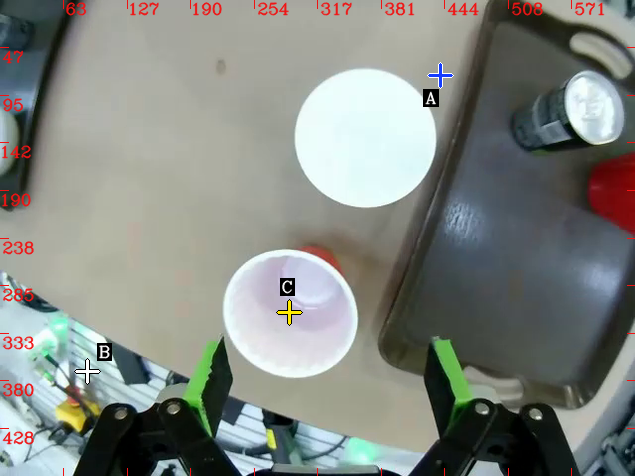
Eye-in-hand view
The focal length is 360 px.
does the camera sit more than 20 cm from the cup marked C Yes
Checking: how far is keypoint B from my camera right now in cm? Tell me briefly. I'd estimate 61.5 cm.
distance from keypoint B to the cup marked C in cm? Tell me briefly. Around 57.6 cm.
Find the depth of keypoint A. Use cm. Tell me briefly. That's 30.2 cm.
